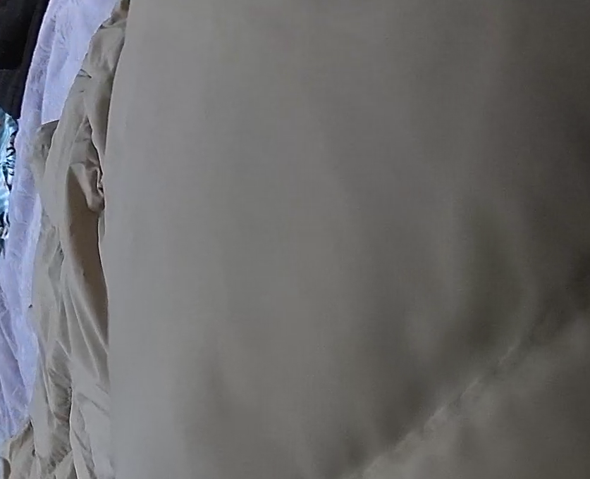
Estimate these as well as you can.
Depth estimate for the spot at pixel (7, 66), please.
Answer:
About 21 inches
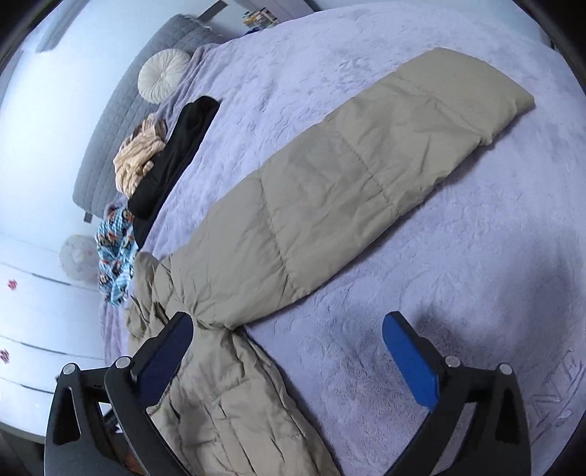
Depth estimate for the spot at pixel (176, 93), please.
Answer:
About 34 inches
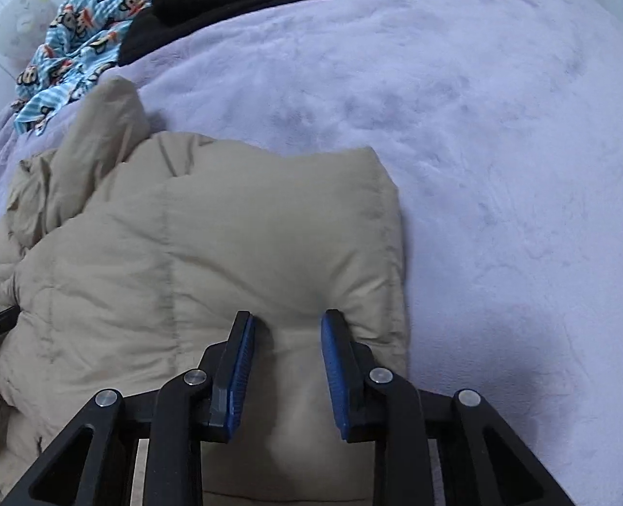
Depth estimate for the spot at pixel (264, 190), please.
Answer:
About 5 inches
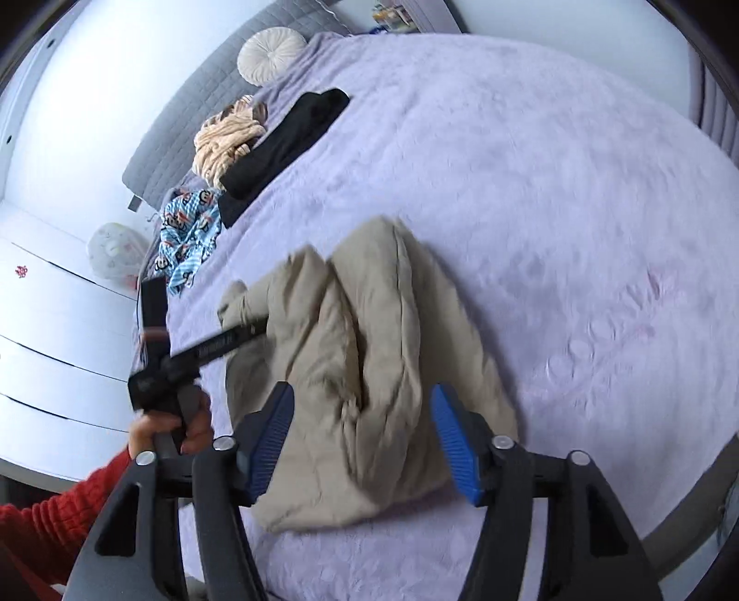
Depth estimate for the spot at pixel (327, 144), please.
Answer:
About 23 inches
